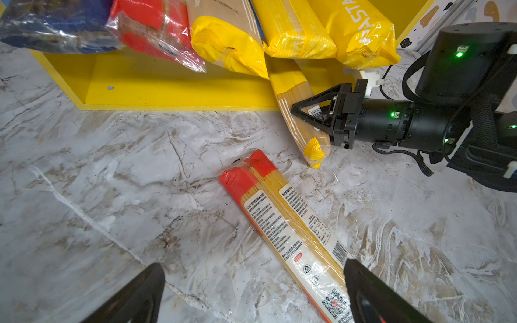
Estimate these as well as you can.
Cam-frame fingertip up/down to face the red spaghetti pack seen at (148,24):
Up
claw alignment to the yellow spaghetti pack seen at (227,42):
23 mm left, 112 mm up
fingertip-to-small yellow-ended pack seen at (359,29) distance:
259 mm
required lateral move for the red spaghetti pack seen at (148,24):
Left
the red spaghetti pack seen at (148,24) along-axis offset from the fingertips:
136 mm
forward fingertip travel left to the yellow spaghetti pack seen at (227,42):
137 mm
